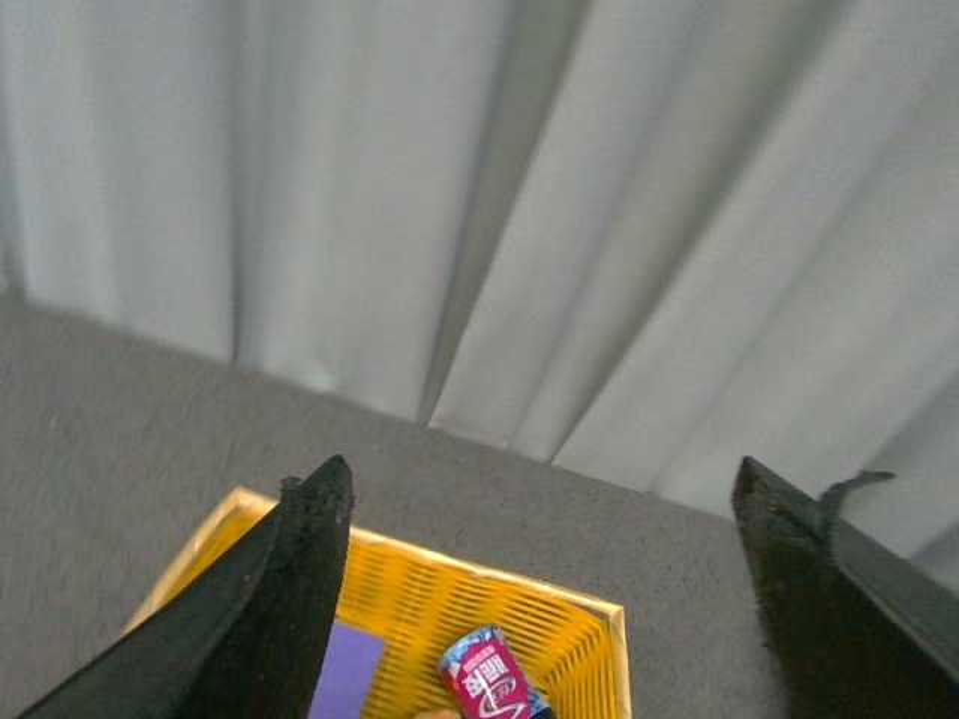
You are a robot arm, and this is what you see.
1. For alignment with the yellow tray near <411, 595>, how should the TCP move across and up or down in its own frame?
left by 0.057 meters and down by 0.274 meters
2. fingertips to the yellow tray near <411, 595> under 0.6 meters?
yes
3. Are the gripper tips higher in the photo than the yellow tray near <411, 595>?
yes
